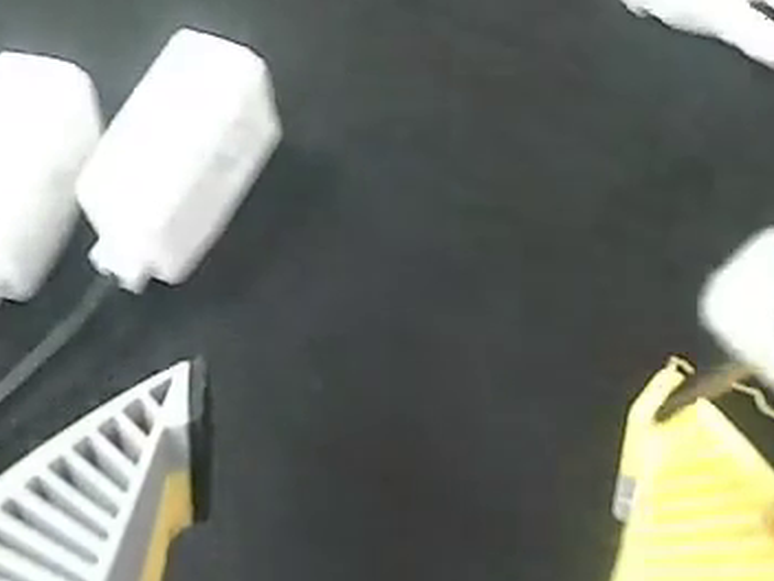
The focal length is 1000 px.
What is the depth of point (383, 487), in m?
0.202
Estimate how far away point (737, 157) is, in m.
0.249
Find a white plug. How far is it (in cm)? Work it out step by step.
Pixel: (183, 150)
Endpoints: (103, 272), (250, 50)
Size in the image = √((250 − 103)² + (272 − 50)²) = 266 px
Real size ≈ 6.0 cm
Distance = focal length × real size ÷ size in the image = 1000 × 6.0 ÷ 266 = 22.6 cm
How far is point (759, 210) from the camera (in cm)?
23.9
